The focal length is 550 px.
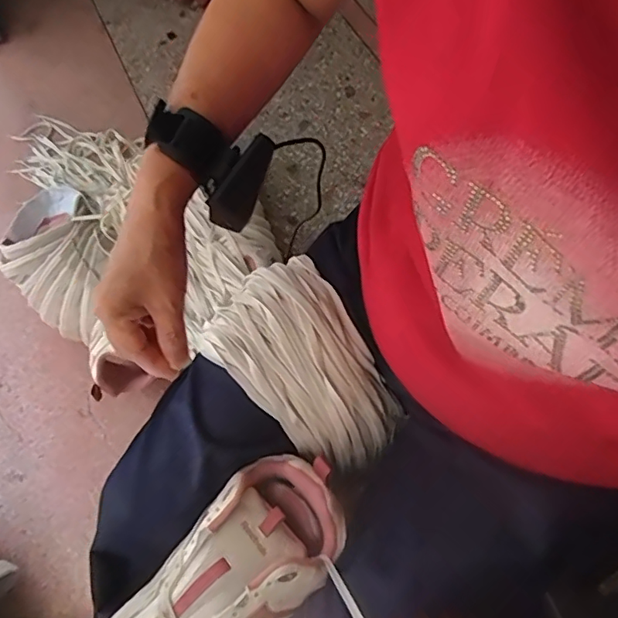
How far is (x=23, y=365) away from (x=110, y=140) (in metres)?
0.510

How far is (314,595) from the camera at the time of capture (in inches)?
16.87

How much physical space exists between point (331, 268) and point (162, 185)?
8.22 inches

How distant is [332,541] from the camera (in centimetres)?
45.4

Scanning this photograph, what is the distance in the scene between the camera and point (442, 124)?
0.224 metres

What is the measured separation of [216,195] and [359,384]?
19.9 centimetres

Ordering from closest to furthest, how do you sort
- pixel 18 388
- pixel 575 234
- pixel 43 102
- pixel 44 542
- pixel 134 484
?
pixel 575 234, pixel 134 484, pixel 44 542, pixel 18 388, pixel 43 102

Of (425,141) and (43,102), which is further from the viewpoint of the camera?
(43,102)

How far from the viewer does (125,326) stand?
367 mm

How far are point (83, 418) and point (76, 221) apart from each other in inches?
13.58

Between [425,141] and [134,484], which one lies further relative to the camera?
[134,484]

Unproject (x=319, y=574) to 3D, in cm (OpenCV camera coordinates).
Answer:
(0.6, 20.0, 42.8)

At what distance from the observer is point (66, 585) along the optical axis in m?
0.825

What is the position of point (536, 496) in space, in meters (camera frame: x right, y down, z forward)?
(0.164, 0.136, 0.421)

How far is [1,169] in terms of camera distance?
3.991 feet

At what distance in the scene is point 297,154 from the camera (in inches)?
44.89

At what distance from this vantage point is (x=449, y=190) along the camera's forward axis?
23.9cm

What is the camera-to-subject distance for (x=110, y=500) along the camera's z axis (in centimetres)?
48.9

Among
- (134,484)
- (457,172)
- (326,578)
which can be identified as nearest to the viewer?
(457,172)

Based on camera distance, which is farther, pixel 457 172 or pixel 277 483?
pixel 277 483

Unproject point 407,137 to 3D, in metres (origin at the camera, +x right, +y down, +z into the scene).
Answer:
(0.044, -0.079, 0.251)

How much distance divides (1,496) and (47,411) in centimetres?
14.8

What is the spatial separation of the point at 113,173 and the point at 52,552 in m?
0.714
